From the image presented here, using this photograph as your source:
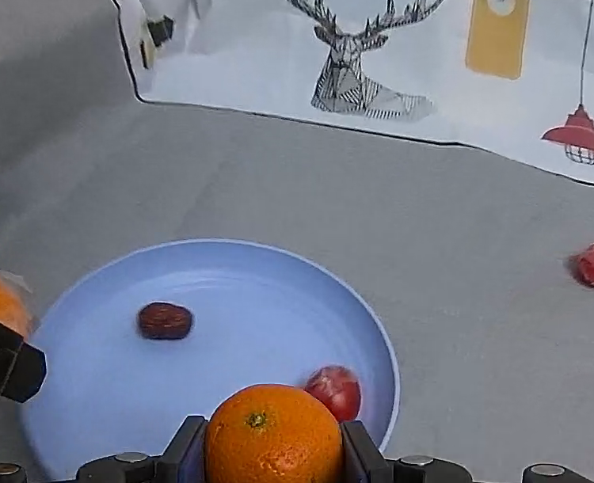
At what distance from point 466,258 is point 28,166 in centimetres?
34.2

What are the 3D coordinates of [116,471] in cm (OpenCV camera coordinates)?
(-2.9, 3.7, 8.8)

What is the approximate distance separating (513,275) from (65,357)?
0.30 m

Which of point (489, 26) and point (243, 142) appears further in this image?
point (489, 26)

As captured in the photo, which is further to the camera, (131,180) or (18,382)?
(131,180)

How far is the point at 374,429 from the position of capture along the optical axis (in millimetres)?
281

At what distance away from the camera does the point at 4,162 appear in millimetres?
405

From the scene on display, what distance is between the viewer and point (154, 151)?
0.50 m

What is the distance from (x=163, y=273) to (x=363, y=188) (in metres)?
0.18

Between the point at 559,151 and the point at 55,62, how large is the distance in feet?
1.52

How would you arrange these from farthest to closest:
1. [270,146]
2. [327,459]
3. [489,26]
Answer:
[489,26], [270,146], [327,459]

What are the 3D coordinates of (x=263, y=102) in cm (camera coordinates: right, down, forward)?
(-3.3, -13.8, 57.7)

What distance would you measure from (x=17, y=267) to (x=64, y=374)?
11.7cm

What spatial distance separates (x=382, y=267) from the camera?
402 mm

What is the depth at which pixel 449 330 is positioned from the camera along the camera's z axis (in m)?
0.36

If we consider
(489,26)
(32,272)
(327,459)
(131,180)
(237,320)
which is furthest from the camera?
(489,26)

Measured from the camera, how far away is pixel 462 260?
41.2cm

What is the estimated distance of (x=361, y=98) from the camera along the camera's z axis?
0.58m

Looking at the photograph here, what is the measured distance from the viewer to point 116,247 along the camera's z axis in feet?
1.33

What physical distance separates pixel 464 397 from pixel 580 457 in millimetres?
77

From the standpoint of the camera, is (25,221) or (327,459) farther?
(25,221)

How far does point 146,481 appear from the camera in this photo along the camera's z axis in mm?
96

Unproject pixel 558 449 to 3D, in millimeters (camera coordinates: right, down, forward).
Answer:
(147, 112, 292)
